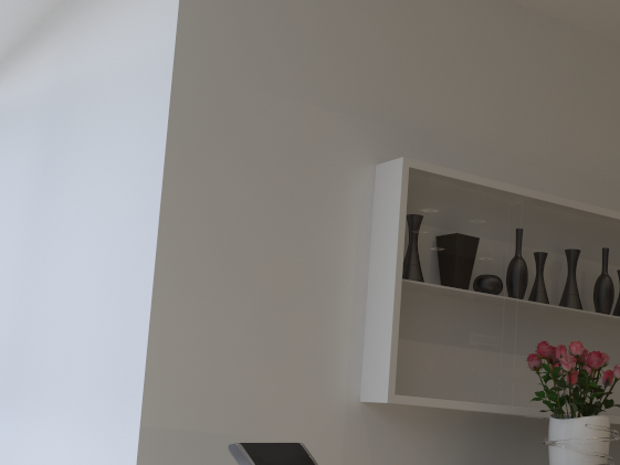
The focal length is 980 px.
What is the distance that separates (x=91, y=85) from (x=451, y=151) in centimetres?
153

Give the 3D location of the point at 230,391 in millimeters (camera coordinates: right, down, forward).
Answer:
(-278, 557, 3392)

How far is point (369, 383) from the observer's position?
3656 millimetres

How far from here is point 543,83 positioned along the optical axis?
443cm

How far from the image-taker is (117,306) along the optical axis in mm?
3520

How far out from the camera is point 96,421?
11.6 feet

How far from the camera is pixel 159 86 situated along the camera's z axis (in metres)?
3.50

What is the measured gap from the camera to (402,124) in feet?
13.0

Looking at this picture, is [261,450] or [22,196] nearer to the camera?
[261,450]

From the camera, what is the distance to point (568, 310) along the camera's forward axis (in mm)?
4114

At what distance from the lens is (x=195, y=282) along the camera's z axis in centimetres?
337

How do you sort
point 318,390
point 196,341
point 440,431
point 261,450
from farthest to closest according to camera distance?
point 440,431
point 318,390
point 196,341
point 261,450

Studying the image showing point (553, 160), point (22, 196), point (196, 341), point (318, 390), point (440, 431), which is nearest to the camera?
point (196, 341)

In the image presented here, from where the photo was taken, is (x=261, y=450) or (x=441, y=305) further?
(x=441, y=305)

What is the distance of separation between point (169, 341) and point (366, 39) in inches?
57.4

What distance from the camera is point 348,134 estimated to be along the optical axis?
3.81 meters

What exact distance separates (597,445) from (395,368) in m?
0.78

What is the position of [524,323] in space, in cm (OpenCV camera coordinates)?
(86, 37, 397)

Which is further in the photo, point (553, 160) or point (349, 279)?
point (553, 160)

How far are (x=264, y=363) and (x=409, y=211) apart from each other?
0.80 metres

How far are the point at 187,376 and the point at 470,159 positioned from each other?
1577 mm

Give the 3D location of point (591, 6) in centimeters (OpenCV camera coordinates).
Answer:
(122, -97, 437)

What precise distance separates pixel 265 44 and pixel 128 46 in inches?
22.4
